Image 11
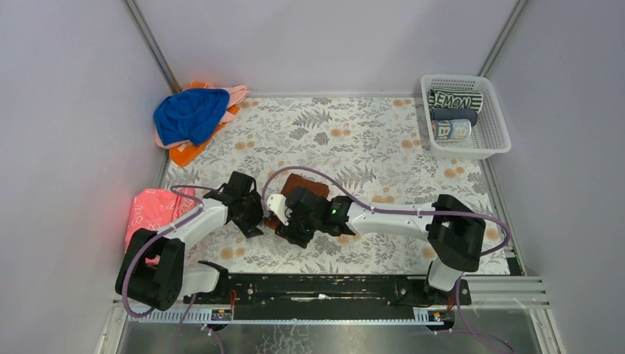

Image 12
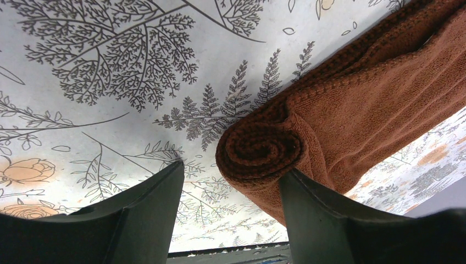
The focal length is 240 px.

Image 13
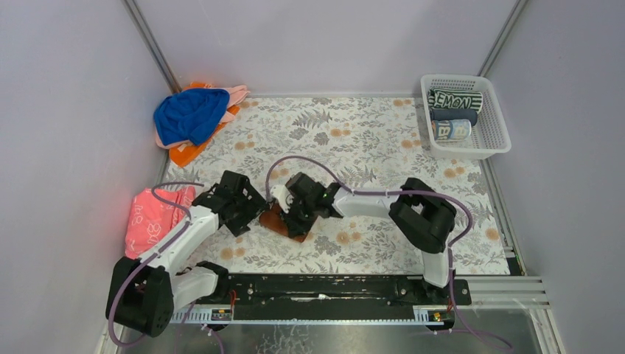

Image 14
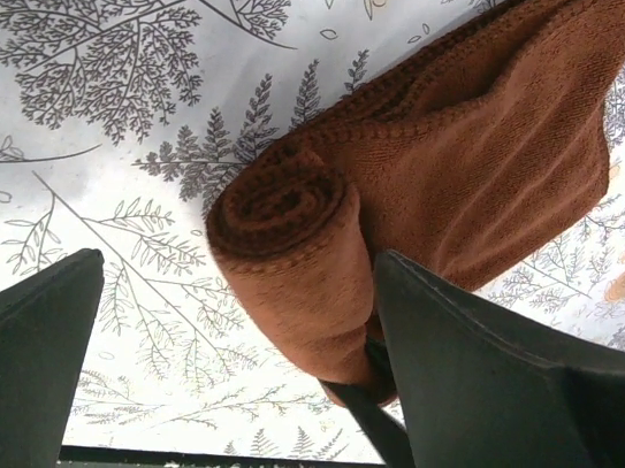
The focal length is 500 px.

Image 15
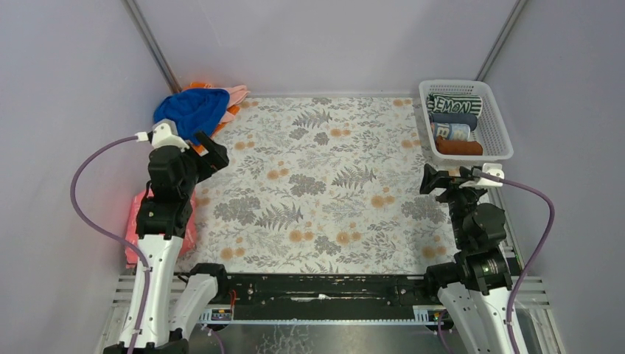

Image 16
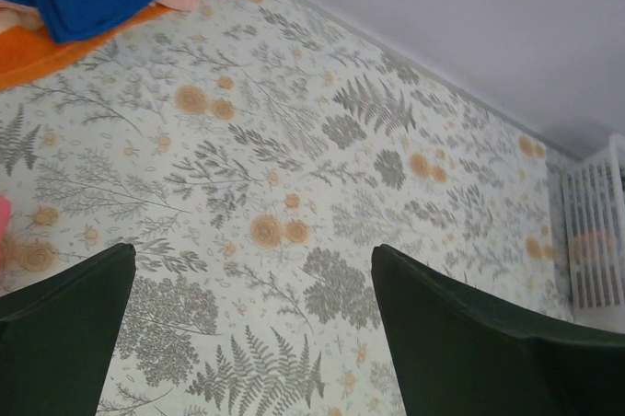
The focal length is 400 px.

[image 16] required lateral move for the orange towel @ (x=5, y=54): left
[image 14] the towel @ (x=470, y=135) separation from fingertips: 4 inches
